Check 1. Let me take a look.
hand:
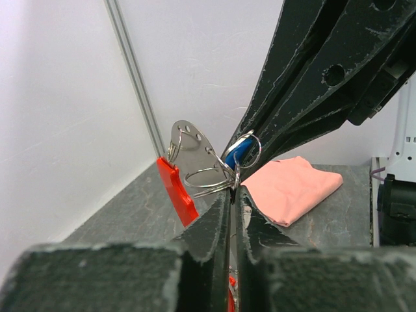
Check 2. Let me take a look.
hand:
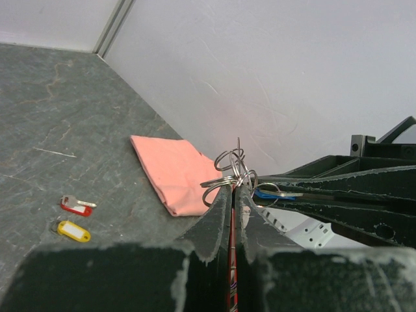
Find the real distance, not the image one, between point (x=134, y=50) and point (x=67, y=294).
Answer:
about 0.951 meters
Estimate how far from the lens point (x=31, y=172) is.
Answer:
about 0.482 meters
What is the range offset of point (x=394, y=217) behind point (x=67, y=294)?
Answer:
about 0.110 meters
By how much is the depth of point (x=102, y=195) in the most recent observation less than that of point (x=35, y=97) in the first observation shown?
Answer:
0.180 meters
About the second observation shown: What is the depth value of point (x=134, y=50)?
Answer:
about 0.894 meters
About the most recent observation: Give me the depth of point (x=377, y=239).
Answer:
about 0.164 meters
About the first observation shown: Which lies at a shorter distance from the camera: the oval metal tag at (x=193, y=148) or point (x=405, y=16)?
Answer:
point (x=405, y=16)
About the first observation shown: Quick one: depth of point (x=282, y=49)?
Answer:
about 0.125 meters
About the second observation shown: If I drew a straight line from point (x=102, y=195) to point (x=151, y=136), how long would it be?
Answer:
about 0.262 meters
